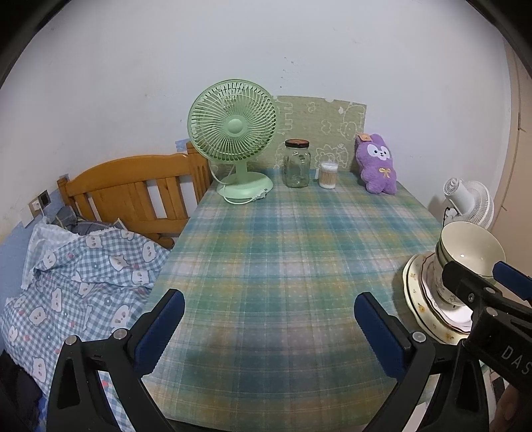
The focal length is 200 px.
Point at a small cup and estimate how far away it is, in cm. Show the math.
Location: (328, 174)
Opposite edges: (325, 188), (329, 161)
Size in the image = √((329 − 325)² + (188 − 161)²) = 27 px
True size ≈ 8.3 cm
Depth = focal length × true size ÷ size in the image = 200 × 8.3 ÷ 27 = 61.5 cm
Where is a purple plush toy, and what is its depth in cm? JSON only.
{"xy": [374, 158], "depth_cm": 56.2}
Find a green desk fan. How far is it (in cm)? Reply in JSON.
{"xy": [231, 119], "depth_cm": 39.1}
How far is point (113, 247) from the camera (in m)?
0.661
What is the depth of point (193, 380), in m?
0.187
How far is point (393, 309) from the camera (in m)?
0.259
